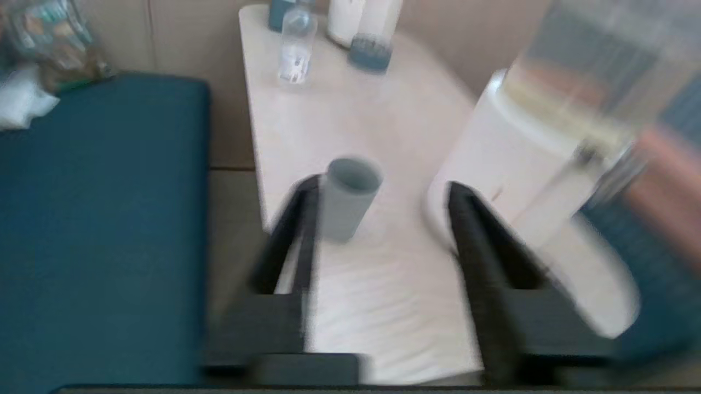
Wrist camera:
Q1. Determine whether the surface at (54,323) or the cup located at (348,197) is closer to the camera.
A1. the cup located at (348,197)

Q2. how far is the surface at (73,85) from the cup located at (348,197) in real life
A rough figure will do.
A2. roughly 104 centimeters

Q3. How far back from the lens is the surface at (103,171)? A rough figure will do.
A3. roughly 84 centimeters

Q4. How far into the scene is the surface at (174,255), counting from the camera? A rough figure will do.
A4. roughly 74 centimeters

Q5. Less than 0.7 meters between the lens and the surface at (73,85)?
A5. no

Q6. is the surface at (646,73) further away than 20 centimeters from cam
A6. yes

